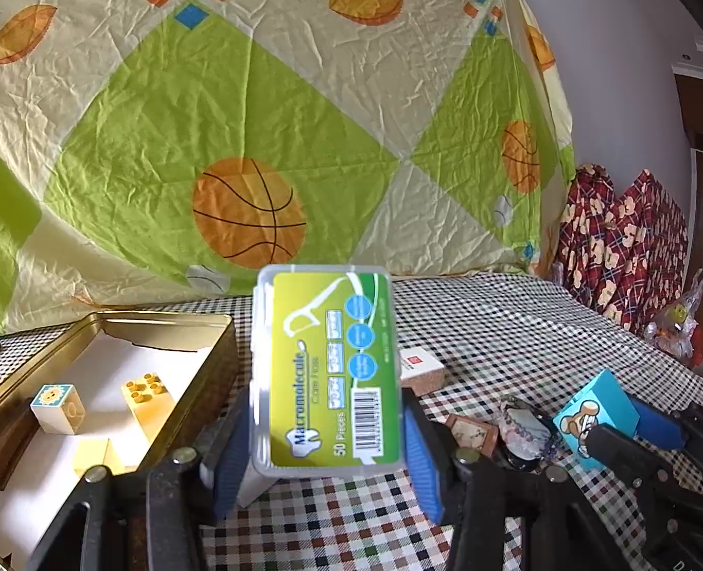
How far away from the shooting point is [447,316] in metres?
0.43

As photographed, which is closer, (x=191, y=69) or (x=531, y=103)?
(x=191, y=69)

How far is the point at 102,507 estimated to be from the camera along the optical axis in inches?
1.63

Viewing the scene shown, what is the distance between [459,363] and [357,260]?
0.24 metres

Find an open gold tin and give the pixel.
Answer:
(1, 401)

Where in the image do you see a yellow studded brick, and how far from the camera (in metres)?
[147, 393], 0.175 metres

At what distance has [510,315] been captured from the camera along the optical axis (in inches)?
17.05

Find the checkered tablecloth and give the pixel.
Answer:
(335, 555)

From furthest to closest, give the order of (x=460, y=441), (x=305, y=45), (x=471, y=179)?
(x=471, y=179), (x=305, y=45), (x=460, y=441)

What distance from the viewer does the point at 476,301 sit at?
47.0 cm

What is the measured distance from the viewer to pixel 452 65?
17.47 inches

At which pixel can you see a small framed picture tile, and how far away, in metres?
(472, 432), 0.196 metres

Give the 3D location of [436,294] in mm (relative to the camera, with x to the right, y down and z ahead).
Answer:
(137, 13, 495)

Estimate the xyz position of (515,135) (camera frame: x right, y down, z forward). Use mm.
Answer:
(343, -316, 537)

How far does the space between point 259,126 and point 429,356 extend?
1.133 feet

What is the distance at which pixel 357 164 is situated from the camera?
0.44 metres

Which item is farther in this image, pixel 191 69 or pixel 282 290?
pixel 191 69

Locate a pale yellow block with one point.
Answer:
(96, 458)

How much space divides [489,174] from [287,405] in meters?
0.59

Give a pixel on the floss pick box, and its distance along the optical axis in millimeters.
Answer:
(330, 370), 101 millimeters

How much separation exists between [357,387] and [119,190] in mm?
399

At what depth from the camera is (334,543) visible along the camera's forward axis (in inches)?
5.06

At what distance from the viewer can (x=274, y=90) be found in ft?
1.17
